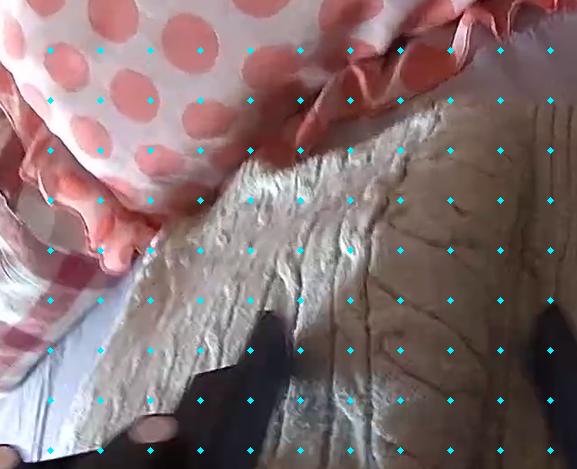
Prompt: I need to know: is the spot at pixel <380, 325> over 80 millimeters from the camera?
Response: Yes

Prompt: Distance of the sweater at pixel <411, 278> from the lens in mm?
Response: 124

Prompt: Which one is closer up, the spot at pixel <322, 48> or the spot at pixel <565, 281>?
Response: spot at pixel <565, 281>

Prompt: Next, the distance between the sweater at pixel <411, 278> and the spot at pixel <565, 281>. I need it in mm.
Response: 46

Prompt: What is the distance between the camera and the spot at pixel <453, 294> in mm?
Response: 119

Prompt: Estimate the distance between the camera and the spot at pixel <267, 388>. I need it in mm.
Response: 114

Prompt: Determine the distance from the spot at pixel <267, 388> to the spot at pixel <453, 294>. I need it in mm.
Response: 45

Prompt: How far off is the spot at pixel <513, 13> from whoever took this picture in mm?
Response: 206

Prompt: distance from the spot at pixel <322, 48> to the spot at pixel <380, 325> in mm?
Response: 155

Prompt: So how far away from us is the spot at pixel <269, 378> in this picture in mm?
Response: 114

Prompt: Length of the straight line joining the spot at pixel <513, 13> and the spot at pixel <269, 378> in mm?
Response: 181

